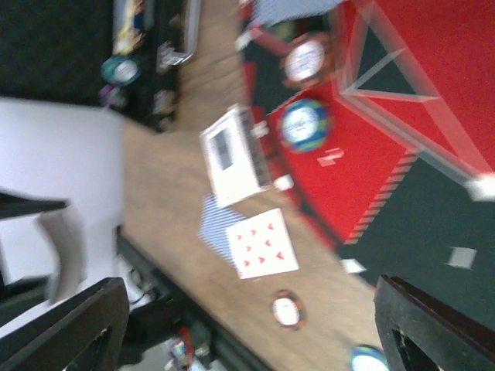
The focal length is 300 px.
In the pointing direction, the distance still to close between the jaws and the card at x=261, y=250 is 19.0 cm.
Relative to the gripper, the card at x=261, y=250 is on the right.
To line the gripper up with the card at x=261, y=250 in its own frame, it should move 1.3 cm right and 12.7 cm down.
